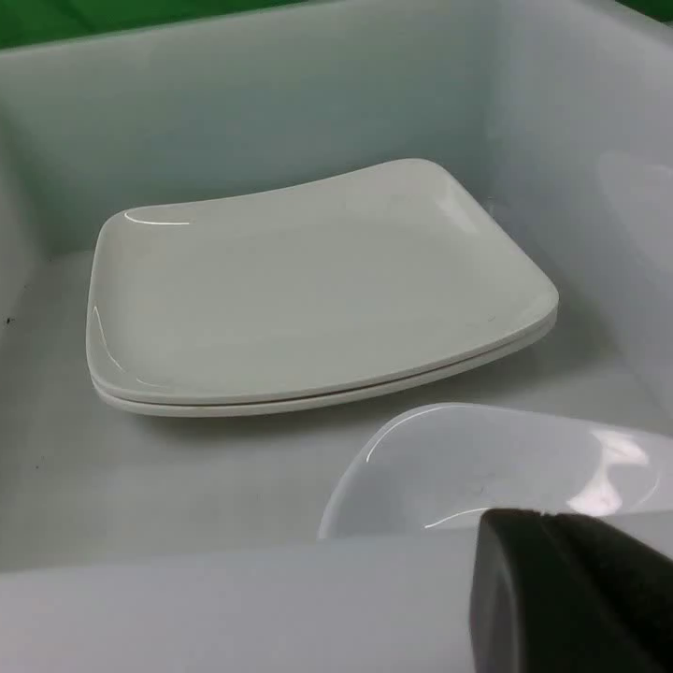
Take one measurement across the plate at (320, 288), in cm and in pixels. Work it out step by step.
Actual size ≈ 23.0 cm
Opposite edges: (87, 328), (518, 249)
Size in pixels = √((518 − 87)² + (328 − 249)²) = 438 px
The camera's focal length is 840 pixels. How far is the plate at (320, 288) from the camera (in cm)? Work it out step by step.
Distance from the camera = focal length × actual size ÷ size in pixels = 840 × 23.0 ÷ 438 = 44.1 cm
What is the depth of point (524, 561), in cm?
9.9
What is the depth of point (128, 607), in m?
0.13
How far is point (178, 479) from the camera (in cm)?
38.4
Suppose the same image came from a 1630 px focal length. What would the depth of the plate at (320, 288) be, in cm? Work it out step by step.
Distance from the camera = focal length × actual size ÷ size in pixels = 1630 × 23.0 ÷ 438 = 85.6 cm
